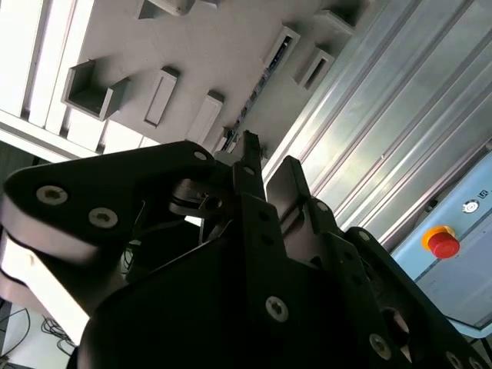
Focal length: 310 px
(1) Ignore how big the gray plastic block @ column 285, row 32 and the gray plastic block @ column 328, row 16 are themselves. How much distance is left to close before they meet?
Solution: 20 millimetres
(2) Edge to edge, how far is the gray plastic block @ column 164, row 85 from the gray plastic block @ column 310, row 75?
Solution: 105 millimetres
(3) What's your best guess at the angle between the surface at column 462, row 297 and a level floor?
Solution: 2°
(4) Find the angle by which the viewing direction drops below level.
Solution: 59°
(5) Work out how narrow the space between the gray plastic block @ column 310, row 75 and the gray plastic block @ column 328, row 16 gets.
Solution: 20 millimetres
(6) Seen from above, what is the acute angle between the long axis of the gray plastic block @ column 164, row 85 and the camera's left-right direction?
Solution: 62°
